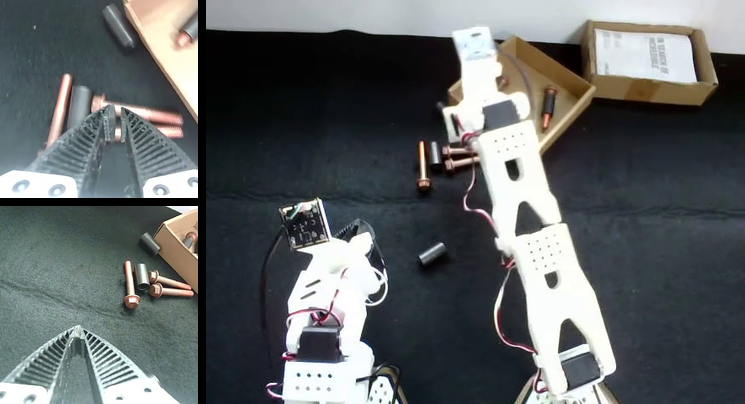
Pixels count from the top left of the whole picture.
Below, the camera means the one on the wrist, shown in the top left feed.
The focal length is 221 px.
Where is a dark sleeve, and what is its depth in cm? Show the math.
Position in the image: (79, 104)
Edges: (69, 106), (90, 109)
Span in the image = sqrt((90 - 69)**2 + (109 - 106)**2) = 21 px
True span ~ 1.7 cm
Depth = focal length * true span / span in the image = 221 * 1.7 / 21 = 17.9 cm
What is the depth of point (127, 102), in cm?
20.4
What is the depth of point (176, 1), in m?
0.198
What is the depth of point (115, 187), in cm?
20.1
